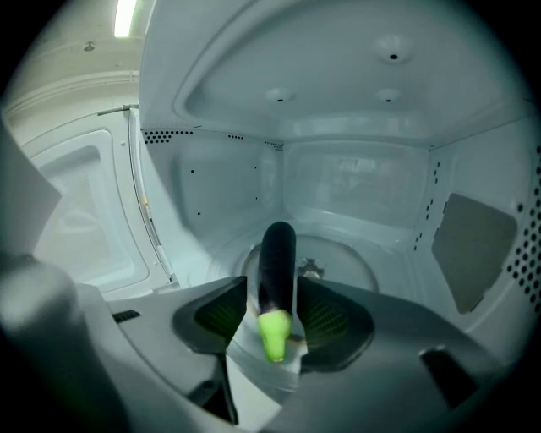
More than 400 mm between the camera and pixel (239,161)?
No

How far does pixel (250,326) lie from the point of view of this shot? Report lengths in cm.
9.1 cm, roughly.

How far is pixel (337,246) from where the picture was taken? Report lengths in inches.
I'd say 7.4 in.

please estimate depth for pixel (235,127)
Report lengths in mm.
It's about 161 mm away.

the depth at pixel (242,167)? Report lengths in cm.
The depth is 22.0 cm.

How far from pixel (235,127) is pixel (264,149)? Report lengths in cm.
It comes to 8.7 cm.

